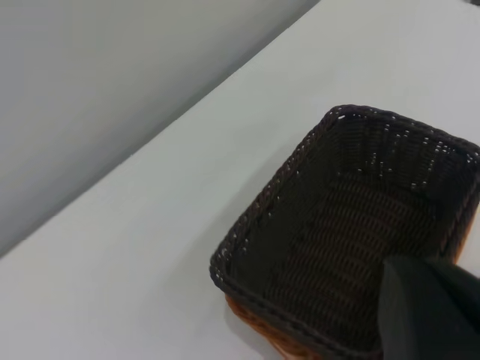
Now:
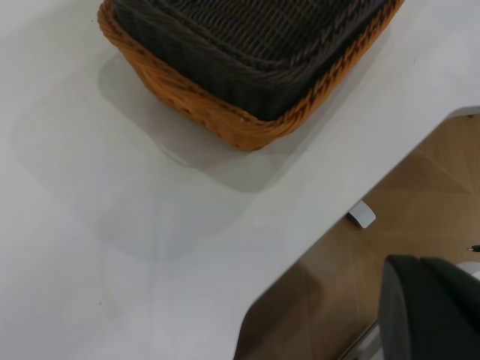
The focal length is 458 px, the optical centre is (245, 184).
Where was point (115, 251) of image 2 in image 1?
out of view
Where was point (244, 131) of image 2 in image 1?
out of view
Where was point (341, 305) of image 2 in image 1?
out of view
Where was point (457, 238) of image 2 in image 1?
out of view
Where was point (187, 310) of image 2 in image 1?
out of view
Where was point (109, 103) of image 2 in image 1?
[245, 339]
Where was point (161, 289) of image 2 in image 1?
out of view
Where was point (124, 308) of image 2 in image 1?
out of view
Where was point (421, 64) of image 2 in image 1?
out of view
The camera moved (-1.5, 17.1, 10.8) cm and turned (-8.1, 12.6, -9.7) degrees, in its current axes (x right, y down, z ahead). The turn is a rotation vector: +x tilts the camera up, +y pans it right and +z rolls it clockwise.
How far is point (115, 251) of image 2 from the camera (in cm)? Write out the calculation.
Match in image 1: out of view, so can't triangulate
Estimated depth ≈ 38.0 cm
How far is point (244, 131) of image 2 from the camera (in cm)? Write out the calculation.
Match in image 1: out of view, so can't triangulate
Estimated depth ≈ 34.2 cm
